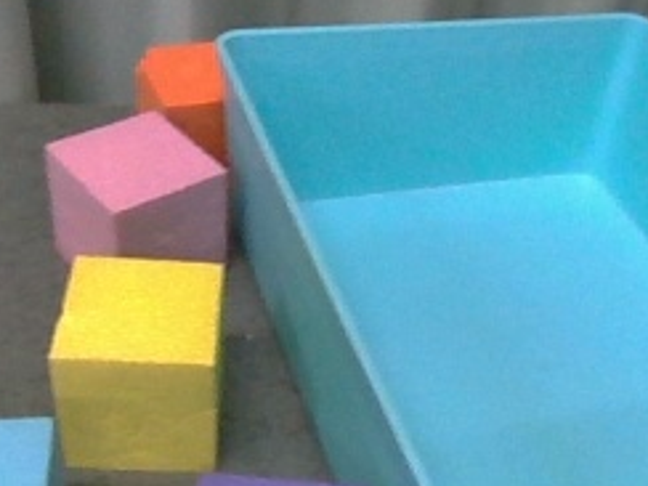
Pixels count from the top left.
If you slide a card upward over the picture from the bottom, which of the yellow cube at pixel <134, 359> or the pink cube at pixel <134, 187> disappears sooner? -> the yellow cube
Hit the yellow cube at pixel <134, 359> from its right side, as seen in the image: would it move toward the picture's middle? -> no
